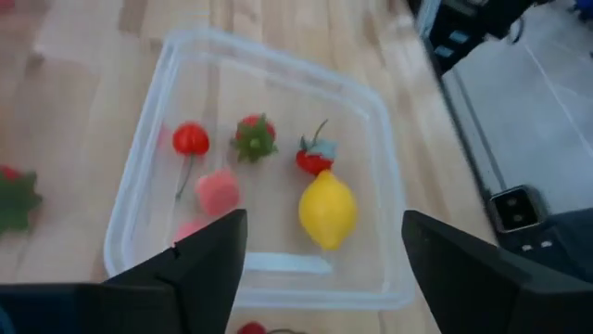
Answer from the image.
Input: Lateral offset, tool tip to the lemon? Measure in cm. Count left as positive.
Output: -1
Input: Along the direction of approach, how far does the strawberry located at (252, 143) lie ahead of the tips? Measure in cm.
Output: 12
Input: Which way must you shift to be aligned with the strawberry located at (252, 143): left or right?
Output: left
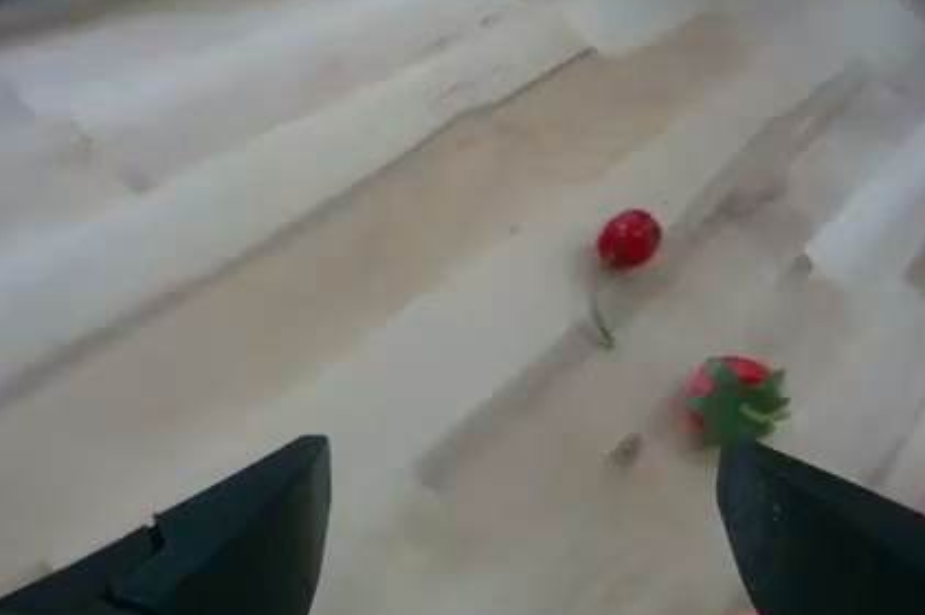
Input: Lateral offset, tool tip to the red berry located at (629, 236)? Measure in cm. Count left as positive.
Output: -6
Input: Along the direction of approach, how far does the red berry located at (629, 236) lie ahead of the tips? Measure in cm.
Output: 18
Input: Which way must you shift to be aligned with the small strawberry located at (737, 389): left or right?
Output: right
